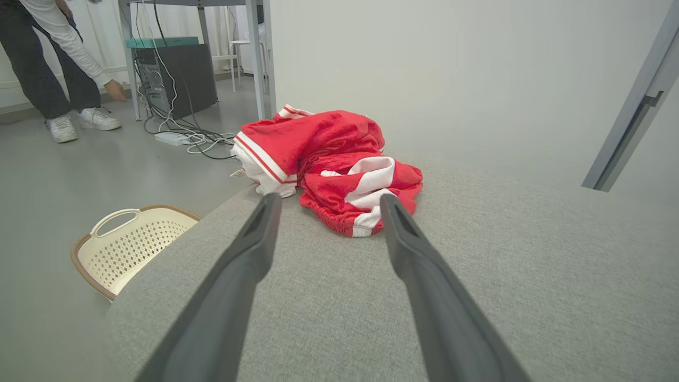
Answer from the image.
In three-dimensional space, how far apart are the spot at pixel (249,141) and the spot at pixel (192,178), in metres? 1.141
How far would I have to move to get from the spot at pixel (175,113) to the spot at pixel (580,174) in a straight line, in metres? 2.232
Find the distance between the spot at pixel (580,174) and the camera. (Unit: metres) 0.657
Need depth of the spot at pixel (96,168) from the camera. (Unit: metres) 1.392
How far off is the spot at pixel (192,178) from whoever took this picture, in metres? 1.300
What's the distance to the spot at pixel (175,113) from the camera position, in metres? 1.861
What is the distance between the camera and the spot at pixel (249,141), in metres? 0.341
